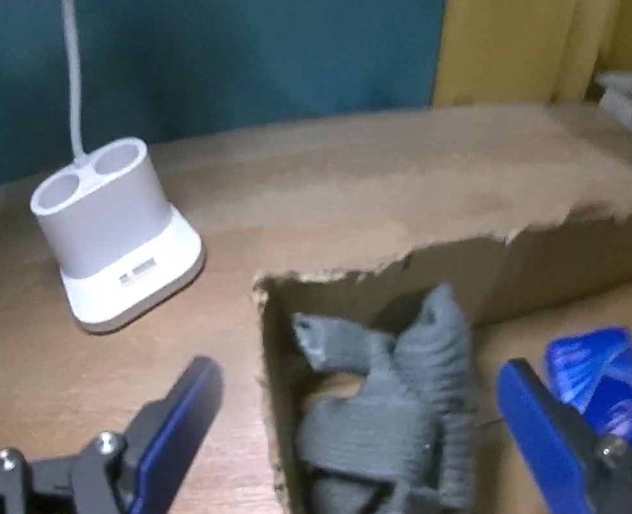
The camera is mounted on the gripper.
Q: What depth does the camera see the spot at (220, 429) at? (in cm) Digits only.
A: 18.1
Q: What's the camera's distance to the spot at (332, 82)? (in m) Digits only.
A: 0.375
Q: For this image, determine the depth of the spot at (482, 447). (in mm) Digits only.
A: 158
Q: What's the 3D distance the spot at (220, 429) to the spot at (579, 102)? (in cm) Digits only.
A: 55.4
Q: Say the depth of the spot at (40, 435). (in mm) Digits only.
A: 175
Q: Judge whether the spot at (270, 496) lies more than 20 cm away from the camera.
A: no
